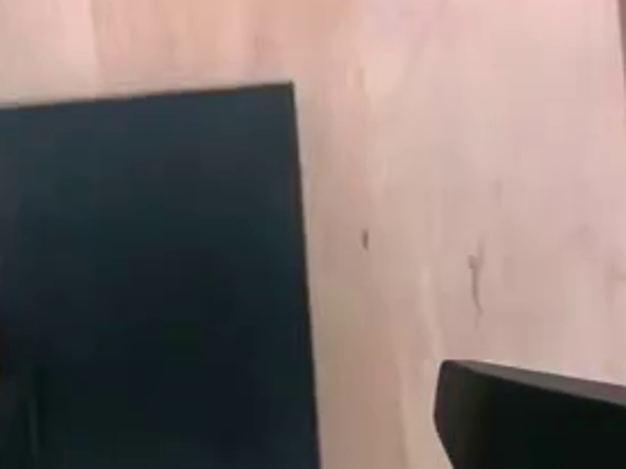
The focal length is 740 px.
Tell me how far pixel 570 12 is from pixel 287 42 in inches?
1.88

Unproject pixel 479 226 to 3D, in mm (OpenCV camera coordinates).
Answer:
(27, -1, 132)

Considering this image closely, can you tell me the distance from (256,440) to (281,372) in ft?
0.039

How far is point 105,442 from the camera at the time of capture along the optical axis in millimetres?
113

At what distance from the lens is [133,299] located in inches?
4.47

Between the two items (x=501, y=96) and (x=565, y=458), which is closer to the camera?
(x=565, y=458)

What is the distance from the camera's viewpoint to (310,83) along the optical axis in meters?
0.126

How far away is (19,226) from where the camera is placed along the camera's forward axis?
0.363 feet

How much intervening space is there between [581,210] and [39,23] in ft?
0.316

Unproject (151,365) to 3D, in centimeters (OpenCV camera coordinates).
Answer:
(-2.6, 2.1, 11.4)

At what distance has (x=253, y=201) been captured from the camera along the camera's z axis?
4.59 inches

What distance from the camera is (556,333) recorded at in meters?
0.136

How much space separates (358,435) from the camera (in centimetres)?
12.9

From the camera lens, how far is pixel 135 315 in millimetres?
114

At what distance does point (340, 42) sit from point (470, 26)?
0.022 meters

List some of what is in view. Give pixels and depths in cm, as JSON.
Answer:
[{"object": "flat black bar", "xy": [153, 351], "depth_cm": 11.4}]

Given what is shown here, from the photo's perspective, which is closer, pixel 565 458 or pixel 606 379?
pixel 565 458
